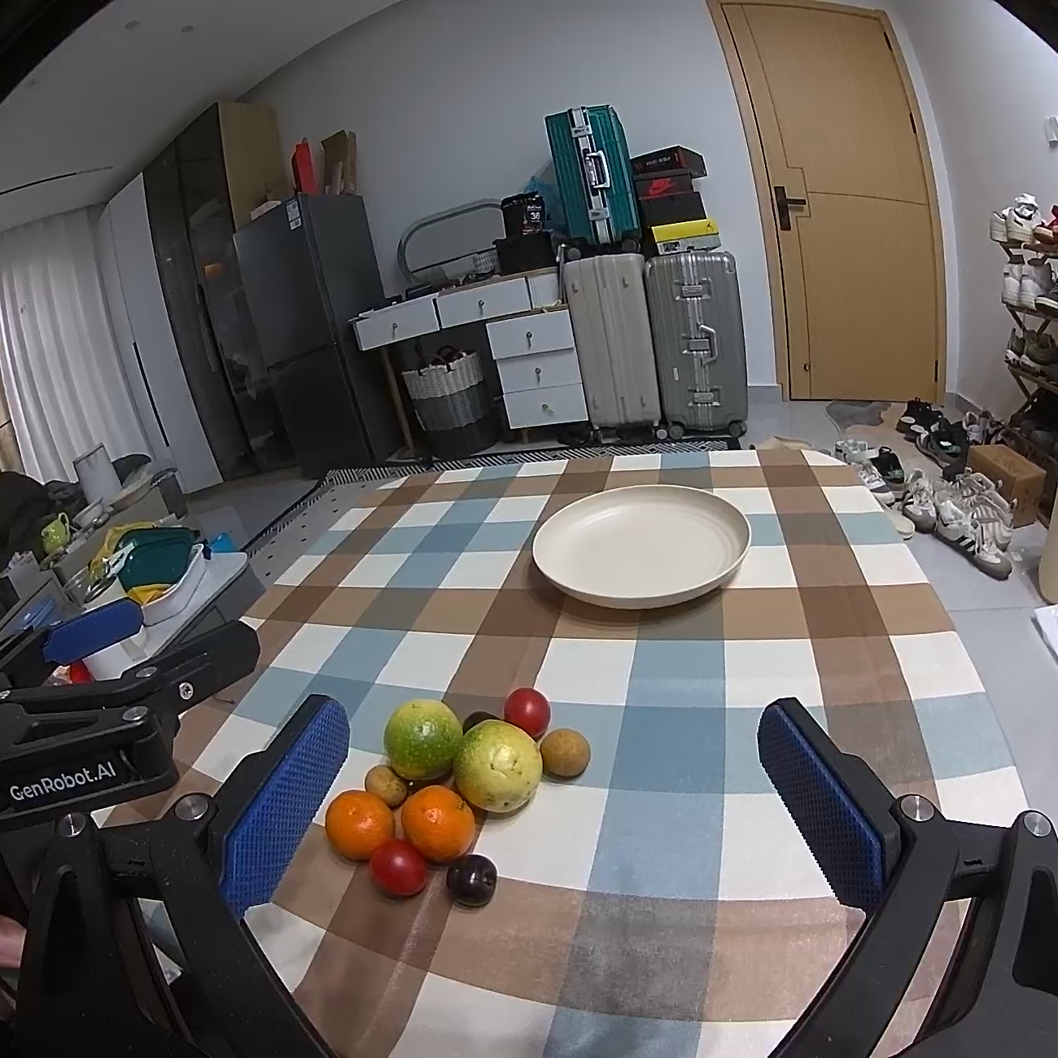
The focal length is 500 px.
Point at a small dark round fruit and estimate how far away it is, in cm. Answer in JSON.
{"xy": [473, 876], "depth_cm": 20.5}
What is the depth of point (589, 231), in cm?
156.6
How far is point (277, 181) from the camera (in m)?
1.75
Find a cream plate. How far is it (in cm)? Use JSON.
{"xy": [640, 545], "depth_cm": 45.9}
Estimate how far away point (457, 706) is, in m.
0.33
